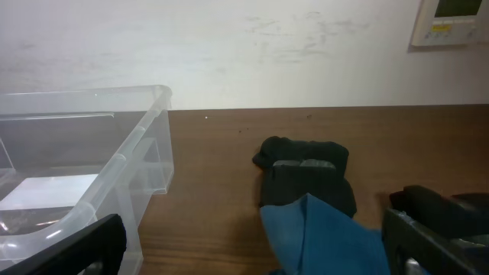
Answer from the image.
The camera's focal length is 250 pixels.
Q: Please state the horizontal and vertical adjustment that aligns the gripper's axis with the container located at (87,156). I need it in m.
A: left: 0.276 m, down: 0.142 m
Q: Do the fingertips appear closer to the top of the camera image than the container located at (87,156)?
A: no
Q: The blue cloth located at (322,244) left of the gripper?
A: no
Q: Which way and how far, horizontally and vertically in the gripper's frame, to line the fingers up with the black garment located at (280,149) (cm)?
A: right: 6.0 cm, down: 11.5 cm
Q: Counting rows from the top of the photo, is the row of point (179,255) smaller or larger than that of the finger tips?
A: larger
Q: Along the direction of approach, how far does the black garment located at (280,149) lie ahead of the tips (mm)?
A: 287 mm
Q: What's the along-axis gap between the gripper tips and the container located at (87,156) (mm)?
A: 307 mm
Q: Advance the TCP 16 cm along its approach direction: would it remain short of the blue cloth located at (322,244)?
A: no
